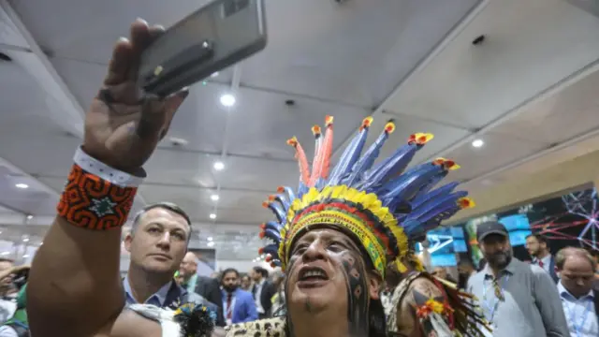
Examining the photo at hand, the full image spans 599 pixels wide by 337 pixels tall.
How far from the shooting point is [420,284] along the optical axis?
1.88 m

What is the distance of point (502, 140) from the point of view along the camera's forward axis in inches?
193

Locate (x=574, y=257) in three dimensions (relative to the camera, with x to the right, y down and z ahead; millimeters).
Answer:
(2328, 758, 3072)

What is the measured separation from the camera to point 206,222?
9742 millimetres

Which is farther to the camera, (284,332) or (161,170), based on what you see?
(161,170)

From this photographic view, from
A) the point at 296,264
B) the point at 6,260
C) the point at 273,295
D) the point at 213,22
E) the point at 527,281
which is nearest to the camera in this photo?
the point at 213,22

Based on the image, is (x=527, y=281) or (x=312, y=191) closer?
(x=312, y=191)

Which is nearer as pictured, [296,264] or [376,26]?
[296,264]

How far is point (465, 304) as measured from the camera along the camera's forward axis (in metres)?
1.97

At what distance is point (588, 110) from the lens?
4164 mm

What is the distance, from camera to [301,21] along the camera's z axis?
8.77 ft

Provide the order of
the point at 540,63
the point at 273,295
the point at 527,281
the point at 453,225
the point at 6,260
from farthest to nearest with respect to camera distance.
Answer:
the point at 453,225
the point at 273,295
the point at 6,260
the point at 540,63
the point at 527,281

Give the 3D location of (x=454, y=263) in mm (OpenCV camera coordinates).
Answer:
(3509, 2152, 8211)

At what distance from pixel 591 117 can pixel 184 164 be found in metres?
5.39

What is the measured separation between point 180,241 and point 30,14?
6.73ft

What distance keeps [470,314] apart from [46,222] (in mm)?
9449

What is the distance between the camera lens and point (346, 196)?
1486 mm

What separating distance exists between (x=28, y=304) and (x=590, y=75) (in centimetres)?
444

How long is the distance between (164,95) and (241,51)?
0.18 metres

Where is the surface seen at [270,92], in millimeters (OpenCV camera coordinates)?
(-281, -751, 3568)

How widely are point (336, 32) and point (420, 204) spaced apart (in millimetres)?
1669

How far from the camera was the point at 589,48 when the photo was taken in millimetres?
3066

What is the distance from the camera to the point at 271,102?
376 cm
